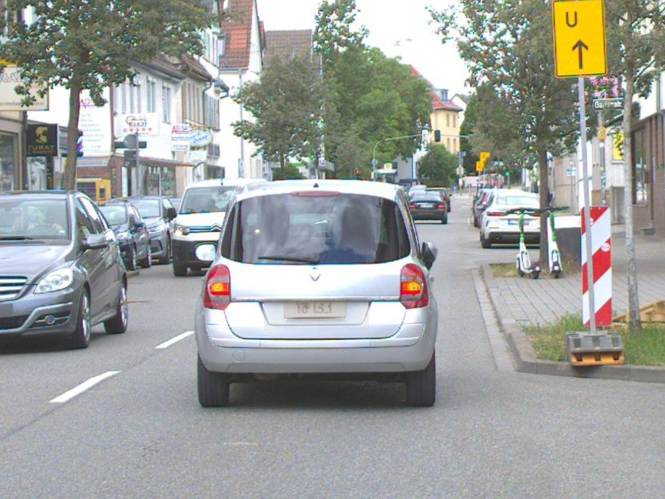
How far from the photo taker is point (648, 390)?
60.4 ft

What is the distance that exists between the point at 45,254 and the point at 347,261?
8.79 meters

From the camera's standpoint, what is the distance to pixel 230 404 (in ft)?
54.5

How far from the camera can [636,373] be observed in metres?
19.8

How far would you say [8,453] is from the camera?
45.8ft

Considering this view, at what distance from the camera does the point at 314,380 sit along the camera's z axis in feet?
55.1

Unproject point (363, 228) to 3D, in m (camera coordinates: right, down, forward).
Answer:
(0.21, -0.13, 16.28)

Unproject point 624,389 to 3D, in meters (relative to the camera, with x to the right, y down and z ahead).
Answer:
(2.15, 1.03, 18.25)

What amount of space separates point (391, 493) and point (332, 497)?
15.4 inches

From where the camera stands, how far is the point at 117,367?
20.9 m

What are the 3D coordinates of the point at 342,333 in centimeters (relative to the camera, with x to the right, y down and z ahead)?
(7, 55, 1615)

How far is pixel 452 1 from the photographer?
148 ft

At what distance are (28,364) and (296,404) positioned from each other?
4949 millimetres

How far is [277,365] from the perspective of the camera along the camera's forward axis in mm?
16221

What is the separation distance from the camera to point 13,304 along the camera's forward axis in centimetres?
2417
